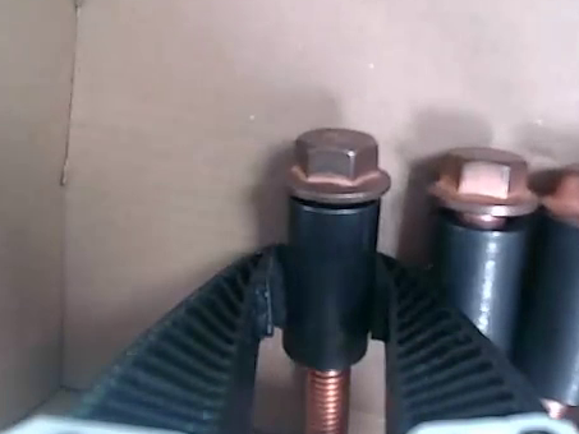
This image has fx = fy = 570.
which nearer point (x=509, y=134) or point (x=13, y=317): point (x=509, y=134)
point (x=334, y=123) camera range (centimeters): 13.9
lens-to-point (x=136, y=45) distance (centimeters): 14.5
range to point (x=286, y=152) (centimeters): 14.4
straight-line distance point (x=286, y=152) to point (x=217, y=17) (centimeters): 3.6
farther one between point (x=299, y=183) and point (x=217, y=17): point (x=217, y=17)
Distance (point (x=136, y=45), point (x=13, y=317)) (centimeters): 7.6
